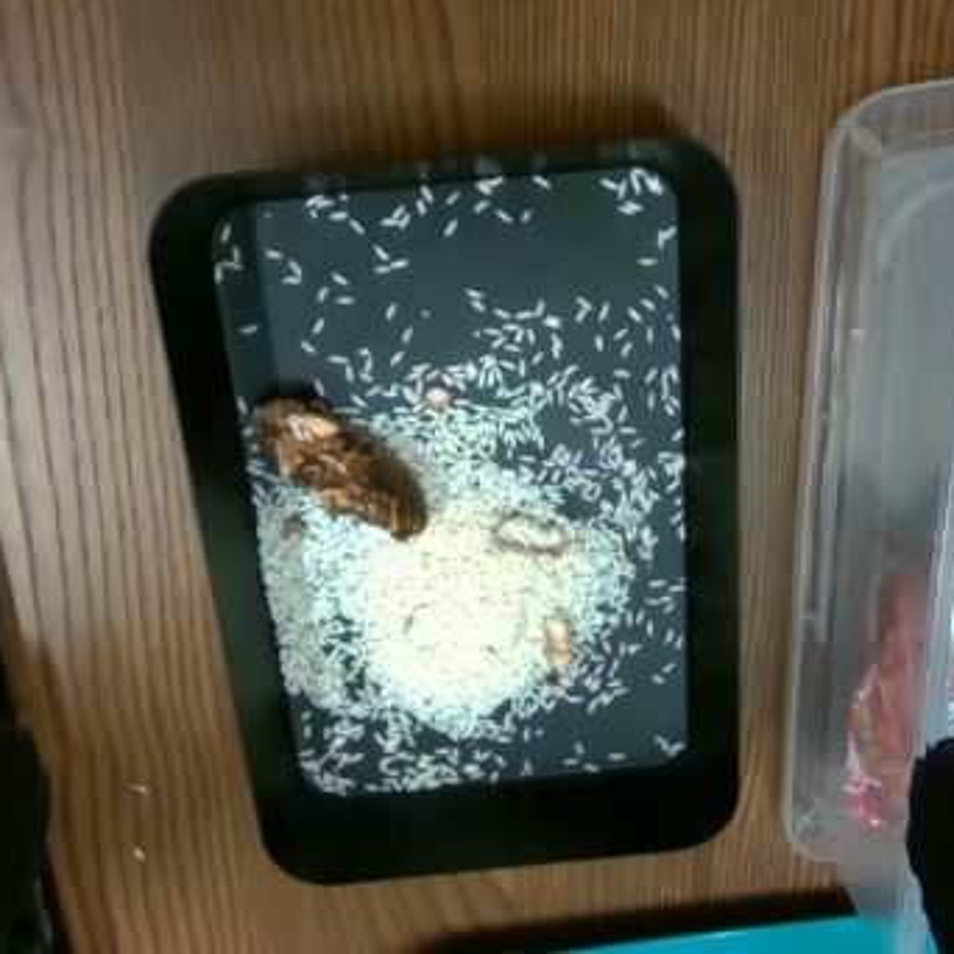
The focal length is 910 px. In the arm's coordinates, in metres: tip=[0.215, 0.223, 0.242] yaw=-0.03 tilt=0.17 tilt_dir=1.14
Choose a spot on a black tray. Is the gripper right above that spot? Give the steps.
Black tray: at (656, 801)
Spot straight below the gripper: (438, 347)
Error right in the image ≈ 0.094 m
Error up in the image ≈ -0.200 m
Image right, in the arm's axes = (cos(yaw), sin(yaw)) = (cos(-0.03), sin(-0.03)) = (1.000, -0.030)
Image up, in the arm's axes = (-sin(yaw), cos(yaw)) = (0.030, 1.000)
Move = error right * image right + error up * image up = 0.094 * (1.000, -0.030) + (-0.200) * (0.030, 1.000) = (0.088, -0.203) m
Target = tip + move = (0.215, 0.223) + (0.088, -0.203) = (0.303, 0.020) m
Length of the move = sqrt(0.088^2 + (-0.203)^2) = 0.221 m
Lined up (within 0.02 m)? 0.221 >= 0.02, so no
